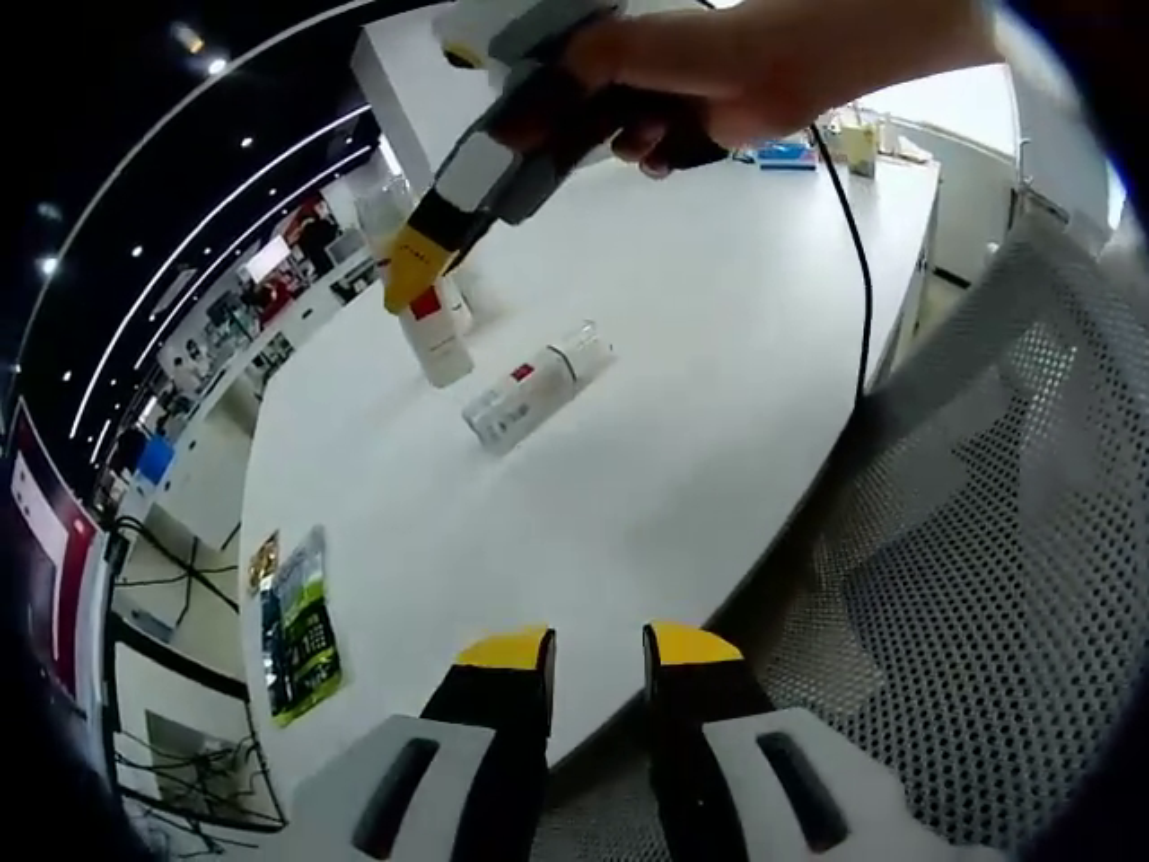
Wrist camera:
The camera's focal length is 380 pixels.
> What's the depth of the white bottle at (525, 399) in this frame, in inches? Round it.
10 in.
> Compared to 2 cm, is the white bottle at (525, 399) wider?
yep
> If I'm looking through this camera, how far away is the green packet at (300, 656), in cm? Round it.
It's roughly 19 cm from the lens.
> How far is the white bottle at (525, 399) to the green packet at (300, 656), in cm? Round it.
The distance is about 27 cm.
